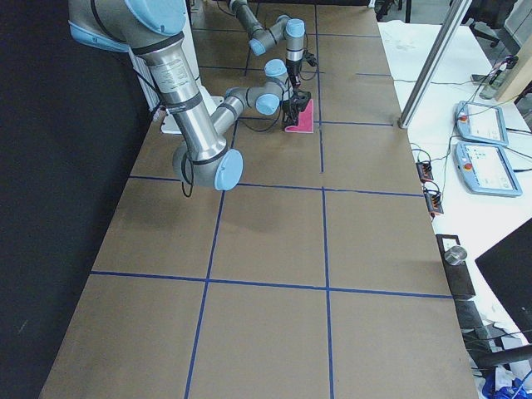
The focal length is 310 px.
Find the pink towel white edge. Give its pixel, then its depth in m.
(306, 125), 1.446 m
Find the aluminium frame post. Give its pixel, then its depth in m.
(454, 15), 1.025 m
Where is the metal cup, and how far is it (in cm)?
(454, 255), 108.1 cm
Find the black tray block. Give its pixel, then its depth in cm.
(458, 278), 106.6 cm
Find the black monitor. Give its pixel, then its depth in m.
(507, 267), 0.882 m
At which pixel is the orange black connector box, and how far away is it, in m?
(424, 168), 1.380 m
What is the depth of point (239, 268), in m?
1.05
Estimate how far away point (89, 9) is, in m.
0.61
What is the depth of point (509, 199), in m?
1.34
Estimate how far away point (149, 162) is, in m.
1.31
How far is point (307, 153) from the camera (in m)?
1.35
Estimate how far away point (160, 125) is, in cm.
144.4
